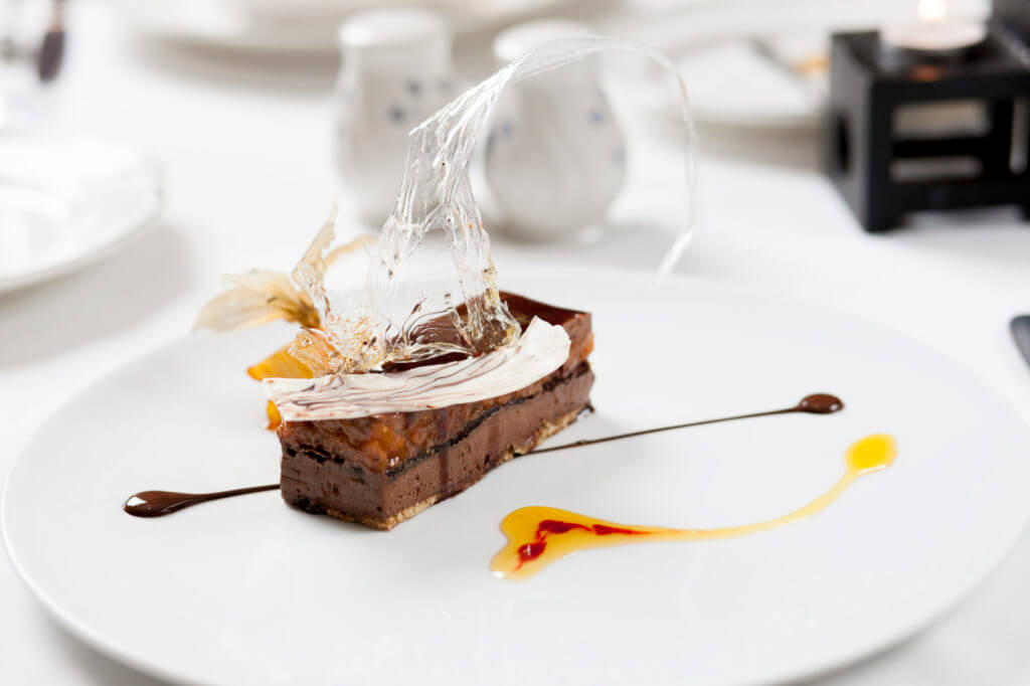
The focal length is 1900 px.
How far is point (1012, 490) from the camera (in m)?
0.496
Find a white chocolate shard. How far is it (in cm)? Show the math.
Pixel: (425, 381)
Endpoints: (280, 408), (567, 354)
Apparent span = √((567 - 280)² + (408 - 354)²) = 292 px
Physical span ≈ 8.1 cm
Depth = focal length · physical span / apparent span = 1900 · 8.1 / 292 = 52.7 cm
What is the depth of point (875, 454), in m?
0.528
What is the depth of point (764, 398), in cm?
56.4
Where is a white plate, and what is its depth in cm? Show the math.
Pixel: (745, 84)
Endpoints: (631, 87), (826, 78)
Apparent span = √((826 - 631)² + (87 - 78)²) = 195 px
Physical span ≈ 8.4 cm
Depth = focal length · physical span / apparent span = 1900 · 8.4 / 195 = 81.8 cm
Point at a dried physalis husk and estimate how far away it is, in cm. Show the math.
Pixel: (274, 290)
Endpoints: (194, 327), (373, 238)
Apparent span = √((373 - 194)² + (327 - 238)²) = 200 px
Physical span ≈ 6.1 cm
Depth = focal length · physical span / apparent span = 1900 · 6.1 / 200 = 58.0 cm
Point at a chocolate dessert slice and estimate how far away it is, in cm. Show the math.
Pixel: (433, 439)
Endpoints: (288, 501), (590, 371)
Apparent span = √((590 - 288)² + (501 - 371)²) = 329 px
Physical span ≈ 9.1 cm
Depth = focal length · physical span / apparent span = 1900 · 9.1 / 329 = 52.6 cm
